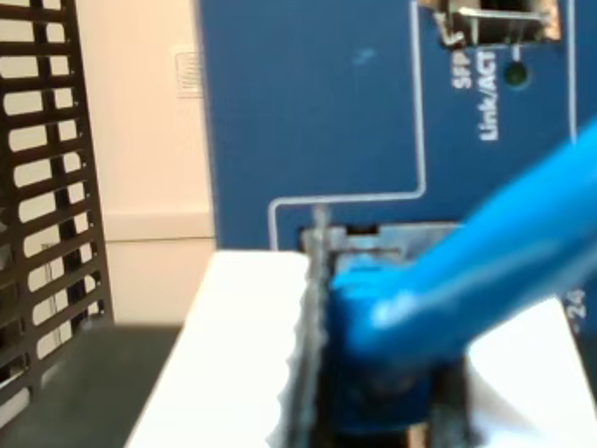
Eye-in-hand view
- In this picture, how far from the camera is the blue network switch near (303,68)?
- 4.2 inches
- Assess if the spot at (217,393) is at a larger distance from the camera than the spot at (419,227). Answer yes or no.
- no
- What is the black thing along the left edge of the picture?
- A slotted black frame or rack
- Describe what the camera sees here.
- A blurry blue cable in the foreground is held between white gripper fingers in front of a blue panel with network ports and white markings. A black slotted frame stands on the left, with a pale wall behind it.
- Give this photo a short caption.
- Blue cable at a network panel
- What is the direct line distance between the blue network switch near (303,68) and the spot at (113,179)?
- 72.0 inches
- Which sits in front relative to the camera, the spot at (220,403) or the spot at (362,96)?
- the spot at (220,403)
